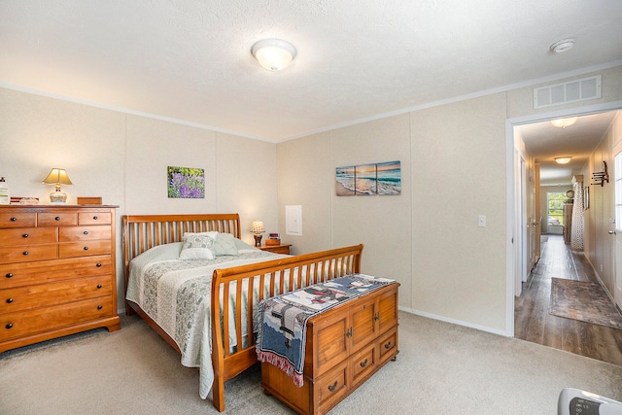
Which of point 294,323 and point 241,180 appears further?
point 241,180

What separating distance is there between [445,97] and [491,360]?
8.86 feet

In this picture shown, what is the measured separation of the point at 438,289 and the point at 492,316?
579 mm

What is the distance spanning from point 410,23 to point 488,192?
6.55 feet

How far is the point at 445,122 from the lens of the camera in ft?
11.2

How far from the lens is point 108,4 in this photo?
5.90 ft

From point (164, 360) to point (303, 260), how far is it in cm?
151

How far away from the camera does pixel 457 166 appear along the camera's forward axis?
334cm

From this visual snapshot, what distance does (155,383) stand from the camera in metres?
2.23

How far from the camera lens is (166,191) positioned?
4043 millimetres

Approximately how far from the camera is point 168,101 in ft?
11.2

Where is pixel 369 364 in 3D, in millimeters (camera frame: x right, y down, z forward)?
(453, 1214, 2248)

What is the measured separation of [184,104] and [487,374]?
4.09 m

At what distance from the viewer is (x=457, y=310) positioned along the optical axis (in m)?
3.33

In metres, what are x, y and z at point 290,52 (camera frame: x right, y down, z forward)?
(-0.17, -1.23, 2.31)

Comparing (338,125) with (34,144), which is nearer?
(34,144)

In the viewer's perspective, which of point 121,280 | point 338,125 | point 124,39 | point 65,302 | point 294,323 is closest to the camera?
point 294,323

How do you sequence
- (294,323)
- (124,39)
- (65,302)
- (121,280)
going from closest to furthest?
(294,323), (124,39), (65,302), (121,280)

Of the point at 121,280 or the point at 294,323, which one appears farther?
the point at 121,280

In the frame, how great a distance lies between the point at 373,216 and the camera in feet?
13.3

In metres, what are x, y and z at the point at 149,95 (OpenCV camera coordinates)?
(-1.80, -1.25, 3.25)

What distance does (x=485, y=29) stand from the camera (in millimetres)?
2057

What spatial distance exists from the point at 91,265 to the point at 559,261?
898 cm
